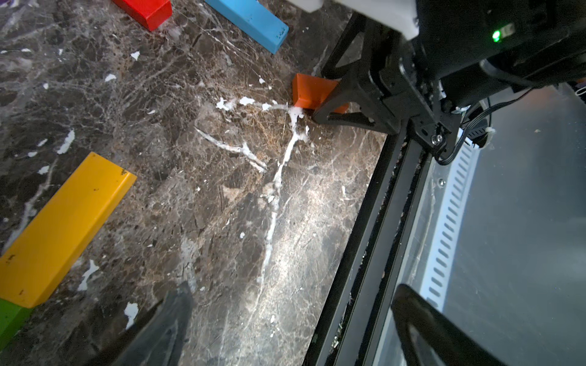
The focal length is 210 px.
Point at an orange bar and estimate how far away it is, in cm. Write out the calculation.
Location: (312, 88)
Edges: (310, 109), (316, 77)
Apparent size = √((316 − 310)² + (109 − 77)²) = 33 px
Physical size ≈ 3.3 cm
Distance from the camera = focal length × physical size ÷ apparent size = 210 × 3.3 ÷ 33 = 21.0 cm
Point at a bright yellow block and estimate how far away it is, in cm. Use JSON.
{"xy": [100, 177], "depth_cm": 14.3}
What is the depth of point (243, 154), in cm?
19.4
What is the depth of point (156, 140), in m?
0.172
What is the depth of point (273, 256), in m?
0.186
